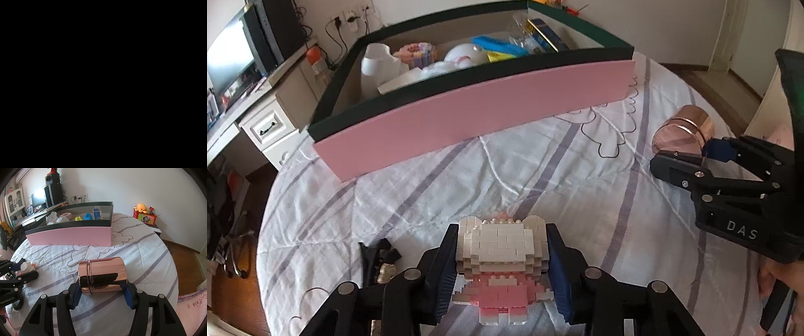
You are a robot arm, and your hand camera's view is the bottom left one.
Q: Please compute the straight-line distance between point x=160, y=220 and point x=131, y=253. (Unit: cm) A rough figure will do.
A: Around 141 cm.
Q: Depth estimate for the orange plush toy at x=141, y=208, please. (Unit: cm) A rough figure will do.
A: Around 81 cm.
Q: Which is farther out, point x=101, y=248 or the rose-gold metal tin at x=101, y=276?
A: Point x=101, y=248.
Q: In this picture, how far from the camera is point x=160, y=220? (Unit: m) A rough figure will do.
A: Around 0.99 m.
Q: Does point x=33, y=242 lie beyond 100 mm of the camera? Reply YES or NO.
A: YES.
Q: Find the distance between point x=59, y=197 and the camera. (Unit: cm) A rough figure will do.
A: Around 84 cm.
